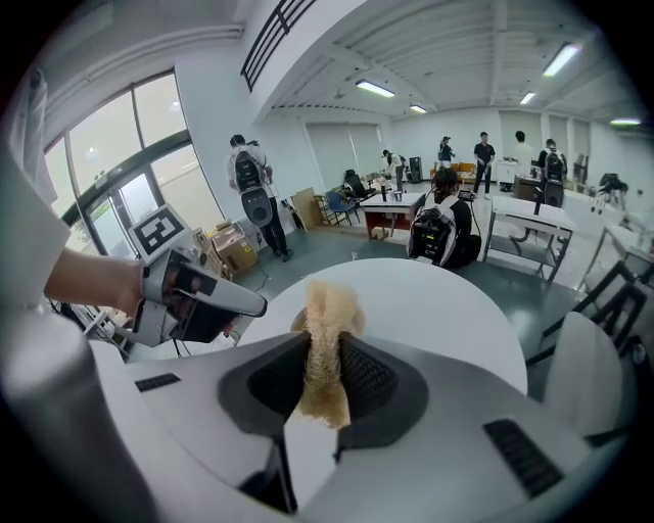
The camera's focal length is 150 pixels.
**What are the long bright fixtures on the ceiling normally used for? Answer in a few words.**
Lighting the room.

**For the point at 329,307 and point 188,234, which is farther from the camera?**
point 188,234

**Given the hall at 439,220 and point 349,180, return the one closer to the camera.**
the hall at 439,220

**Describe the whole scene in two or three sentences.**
A gripper holds a fuzzy, tan object above a round white table in a large, bright room with white walls and a grey floor. Several people stand or sit around the room among desks and boxes, and some of them wear backpack-like gear. At the left, a hand holds another grey device with a black-and-white square marker on it.

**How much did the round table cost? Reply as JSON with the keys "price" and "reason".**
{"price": null, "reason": "The photo can't show what the table cost."}

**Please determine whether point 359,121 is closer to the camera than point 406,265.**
nope

